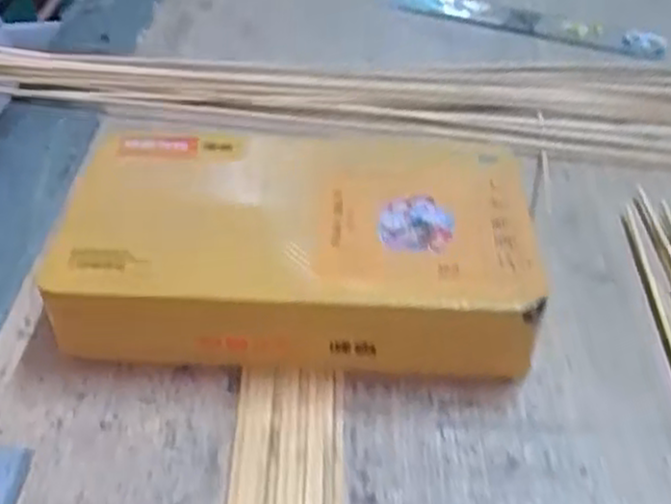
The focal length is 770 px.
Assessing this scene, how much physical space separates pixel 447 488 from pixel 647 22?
0.39 m

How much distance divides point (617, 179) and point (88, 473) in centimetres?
28.1

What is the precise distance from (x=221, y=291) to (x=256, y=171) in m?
0.07

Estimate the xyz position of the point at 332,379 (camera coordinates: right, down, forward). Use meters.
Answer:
(-0.001, 0.048, 0.292)

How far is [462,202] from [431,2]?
11.12 inches

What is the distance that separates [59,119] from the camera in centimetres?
42.2

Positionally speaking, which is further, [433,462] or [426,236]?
[426,236]

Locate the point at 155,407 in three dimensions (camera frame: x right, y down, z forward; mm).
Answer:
(-66, 57, 284)

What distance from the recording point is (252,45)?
1.710ft

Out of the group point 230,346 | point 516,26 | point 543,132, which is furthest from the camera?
point 516,26

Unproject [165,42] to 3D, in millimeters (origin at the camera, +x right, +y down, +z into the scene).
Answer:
(-112, -137, 503)

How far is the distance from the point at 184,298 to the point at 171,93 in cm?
19.3

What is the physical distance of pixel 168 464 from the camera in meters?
0.27

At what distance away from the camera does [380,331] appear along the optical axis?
0.28 m

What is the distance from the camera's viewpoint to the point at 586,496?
0.26 m

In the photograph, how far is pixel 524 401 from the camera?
286mm

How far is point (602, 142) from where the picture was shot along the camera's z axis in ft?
1.34

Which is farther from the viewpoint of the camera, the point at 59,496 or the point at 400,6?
the point at 400,6

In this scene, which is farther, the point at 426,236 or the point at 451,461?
the point at 426,236

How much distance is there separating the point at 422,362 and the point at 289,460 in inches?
2.40

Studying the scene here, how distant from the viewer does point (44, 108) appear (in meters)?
0.43

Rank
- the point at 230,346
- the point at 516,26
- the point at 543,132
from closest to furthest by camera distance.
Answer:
the point at 230,346 → the point at 543,132 → the point at 516,26

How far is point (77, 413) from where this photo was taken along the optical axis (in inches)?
11.08
